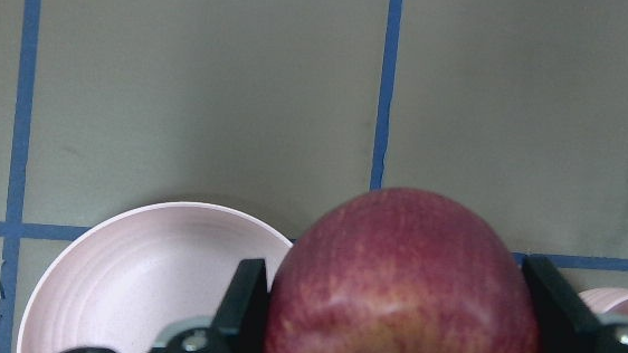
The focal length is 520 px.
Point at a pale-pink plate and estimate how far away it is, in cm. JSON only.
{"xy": [153, 267], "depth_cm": 35.5}
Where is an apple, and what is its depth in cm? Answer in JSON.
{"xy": [402, 325], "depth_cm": 11.3}
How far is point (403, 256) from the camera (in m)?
0.123
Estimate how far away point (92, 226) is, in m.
0.352
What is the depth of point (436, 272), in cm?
12.0
